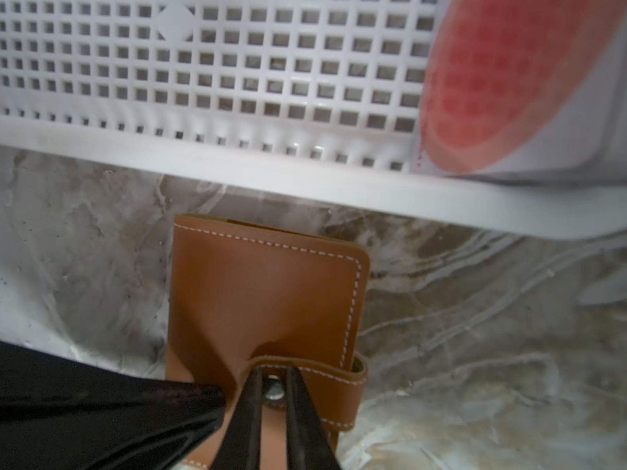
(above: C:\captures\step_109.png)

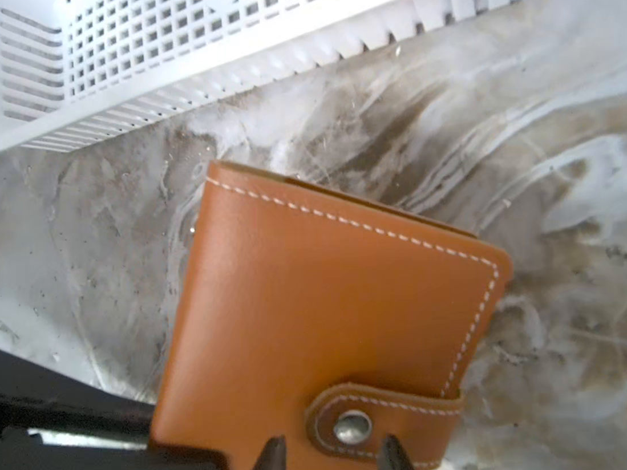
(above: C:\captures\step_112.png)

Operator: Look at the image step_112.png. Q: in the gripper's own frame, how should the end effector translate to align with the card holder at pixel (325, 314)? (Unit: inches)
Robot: 0.0 left; 1.2 up
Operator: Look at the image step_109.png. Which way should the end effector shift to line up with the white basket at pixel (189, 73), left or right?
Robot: left
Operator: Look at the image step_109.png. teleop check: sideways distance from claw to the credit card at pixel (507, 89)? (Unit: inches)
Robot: 1.9 right
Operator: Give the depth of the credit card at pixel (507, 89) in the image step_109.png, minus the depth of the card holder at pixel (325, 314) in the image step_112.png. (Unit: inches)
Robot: -1.6
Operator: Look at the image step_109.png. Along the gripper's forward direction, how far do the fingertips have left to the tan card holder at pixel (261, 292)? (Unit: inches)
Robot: 0.6
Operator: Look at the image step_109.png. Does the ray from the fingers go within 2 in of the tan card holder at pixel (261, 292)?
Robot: Yes.
